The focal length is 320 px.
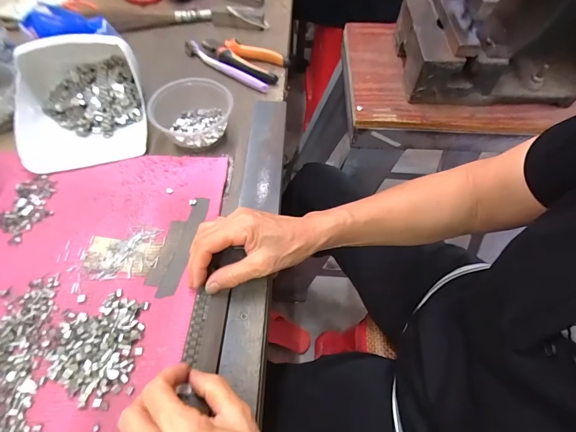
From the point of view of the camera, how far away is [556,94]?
539mm

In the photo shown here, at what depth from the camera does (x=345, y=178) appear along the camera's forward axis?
2.086 feet

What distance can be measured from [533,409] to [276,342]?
82.5 cm

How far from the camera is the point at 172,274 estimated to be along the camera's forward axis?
1.122ft

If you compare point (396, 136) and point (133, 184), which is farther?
point (396, 136)

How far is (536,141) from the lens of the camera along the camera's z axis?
298 mm

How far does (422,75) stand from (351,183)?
22.2 cm

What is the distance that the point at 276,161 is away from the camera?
431mm

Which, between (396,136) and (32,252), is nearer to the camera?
(32,252)

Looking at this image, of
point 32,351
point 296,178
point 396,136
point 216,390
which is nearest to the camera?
point 216,390

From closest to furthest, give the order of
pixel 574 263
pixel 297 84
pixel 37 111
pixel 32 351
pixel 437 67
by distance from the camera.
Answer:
1. pixel 574 263
2. pixel 32 351
3. pixel 37 111
4. pixel 437 67
5. pixel 297 84

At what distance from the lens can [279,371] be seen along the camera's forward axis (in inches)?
21.26

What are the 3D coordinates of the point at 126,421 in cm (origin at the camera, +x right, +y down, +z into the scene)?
(-11.7, 14.8, 23.4)

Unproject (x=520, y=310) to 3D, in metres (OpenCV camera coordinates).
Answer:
(0.166, 0.067, 0.232)

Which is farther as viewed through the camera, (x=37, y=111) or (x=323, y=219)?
(x=37, y=111)

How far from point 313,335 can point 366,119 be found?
705mm

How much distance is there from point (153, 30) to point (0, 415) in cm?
60.0

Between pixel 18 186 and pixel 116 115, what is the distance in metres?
0.15

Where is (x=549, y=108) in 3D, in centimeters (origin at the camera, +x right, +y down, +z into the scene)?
(44.0, -18.0, 54.4)

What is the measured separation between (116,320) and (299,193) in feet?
1.33

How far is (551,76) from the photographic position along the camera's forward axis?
20.94 inches

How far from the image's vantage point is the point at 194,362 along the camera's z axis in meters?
0.29

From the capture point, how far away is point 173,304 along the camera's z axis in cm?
32.7
